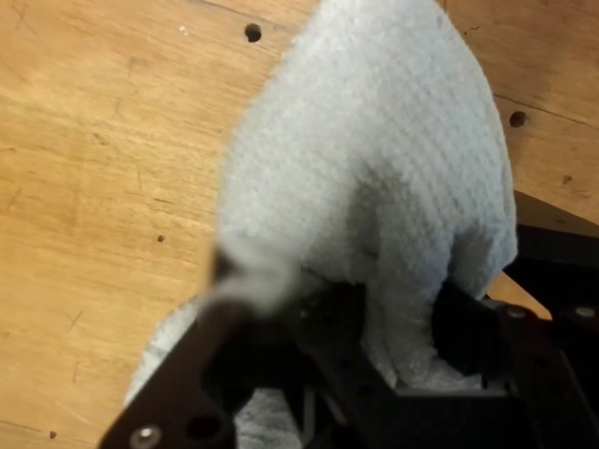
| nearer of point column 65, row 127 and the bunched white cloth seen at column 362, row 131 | bunched white cloth seen at column 362, row 131 |
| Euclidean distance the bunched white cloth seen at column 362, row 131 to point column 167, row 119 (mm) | 168 |
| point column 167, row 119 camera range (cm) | 26.9 |
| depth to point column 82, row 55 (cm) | 26.0 |
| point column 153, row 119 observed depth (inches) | 10.6 |
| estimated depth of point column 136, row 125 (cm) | 27.0 |
